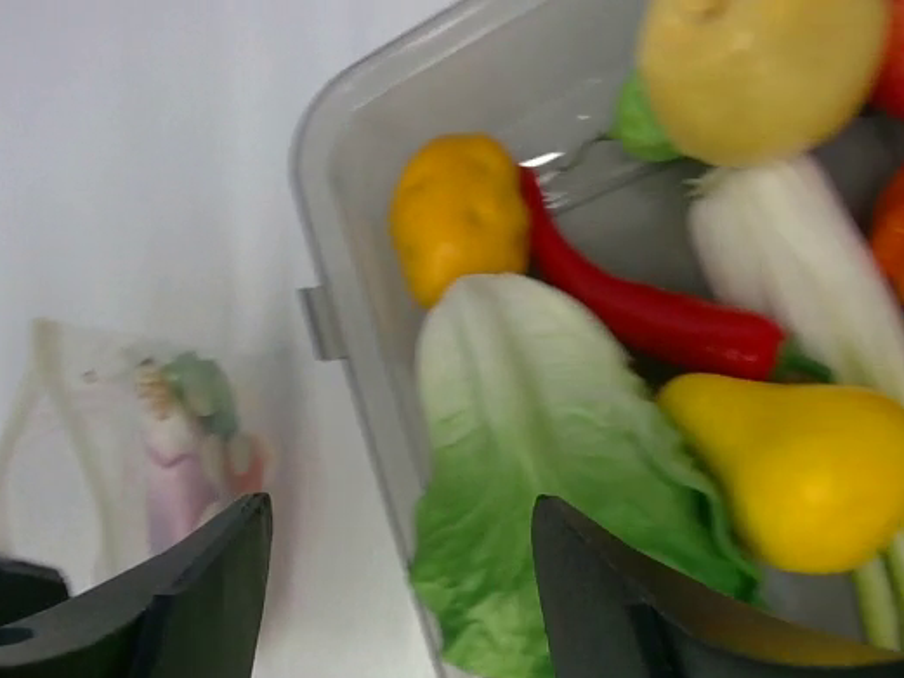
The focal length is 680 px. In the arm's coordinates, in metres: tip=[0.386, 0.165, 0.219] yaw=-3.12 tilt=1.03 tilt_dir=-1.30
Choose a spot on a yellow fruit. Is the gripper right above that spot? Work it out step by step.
Yellow fruit: at (823, 467)
Where the gripper would land: (512, 505)
Error right in the image: about 0.098 m
Error up in the image: about 0.012 m
Image right, in the arm's axes = (cos(yaw), sin(yaw)) = (cos(-3.12), sin(-3.12)) = (-1.000, -0.022)
Image up, in the arm's axes = (-sin(yaw), cos(yaw)) = (0.022, -1.000)
Move = error right * image right + error up * image up = 0.098 * (-1.000, -0.022) + 0.012 * (0.022, -1.000) = (-0.098, -0.014) m
Target = tip + move = (0.386, 0.165) + (-0.098, -0.014) = (0.288, 0.151) m
Length of the move = sqrt((-0.098)^2 + (-0.014)^2) = 0.099 m
Lined up (within 0.02 m)? 0.099 >= 0.02, so no
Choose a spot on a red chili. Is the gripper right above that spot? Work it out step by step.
Red chili: at (675, 328)
Where the gripper would land: (512, 505)
Error right in the image: about 0.057 m
Error up in the image: about 0.071 m
Image right, in the arm's axes = (cos(yaw), sin(yaw)) = (cos(-3.12), sin(-3.12)) = (-1.000, -0.022)
Image up, in the arm's axes = (-sin(yaw), cos(yaw)) = (0.022, -1.000)
Move = error right * image right + error up * image up = 0.057 * (-1.000, -0.022) + 0.071 * (0.022, -1.000) = (-0.055, -0.072) m
Target = tip + move = (0.386, 0.165) + (-0.055, -0.072) = (0.331, 0.093) m
Length of the move = sqrt((-0.055)^2 + (-0.072)^2) = 0.091 m
Lined up (within 0.02 m)? 0.091 >= 0.02, so no
